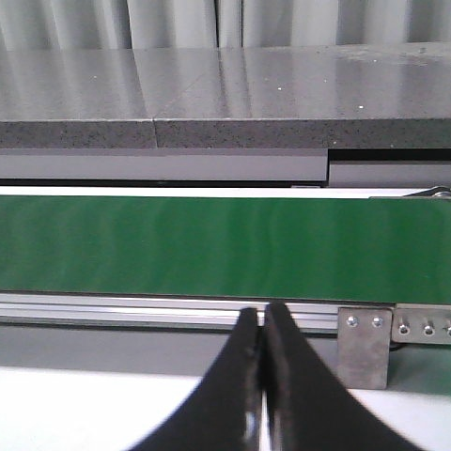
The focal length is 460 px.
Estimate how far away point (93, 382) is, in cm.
33.3
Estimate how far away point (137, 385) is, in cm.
32.9
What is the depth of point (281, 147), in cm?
58.1
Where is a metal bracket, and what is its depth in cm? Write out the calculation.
Location: (365, 347)
Endpoints: (338, 347), (389, 350)
Span in pixels = √((389 - 338)² + (350 - 347)²) = 51 px
True span ≈ 3.3 cm
Distance from the camera = focal length · true span / span in pixels = 460 · 3.3 / 51 = 29.8 cm
